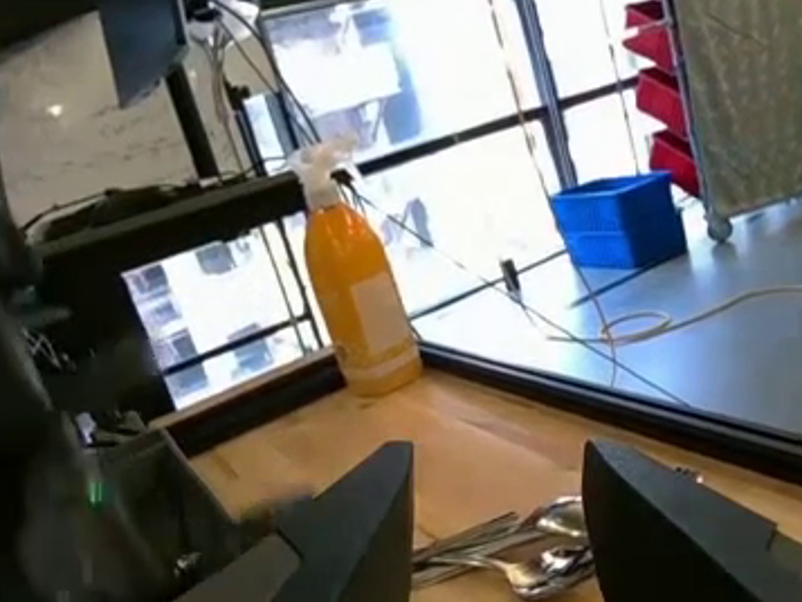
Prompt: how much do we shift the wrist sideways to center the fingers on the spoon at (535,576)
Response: 0.042 m right.

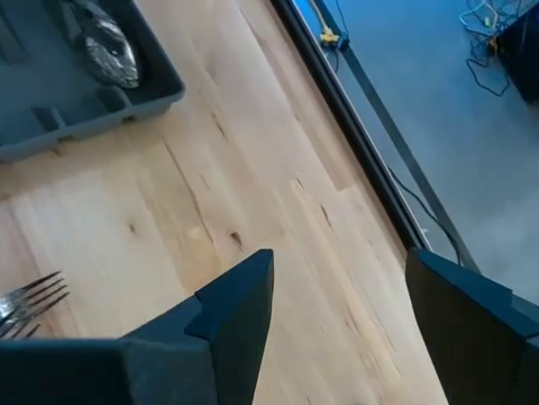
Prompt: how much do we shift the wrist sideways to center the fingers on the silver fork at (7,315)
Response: 0.257 m left.

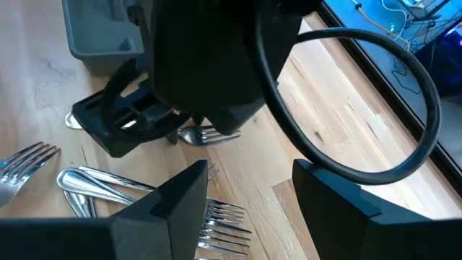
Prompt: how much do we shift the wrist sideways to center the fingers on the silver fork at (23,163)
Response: 0.207 m left.

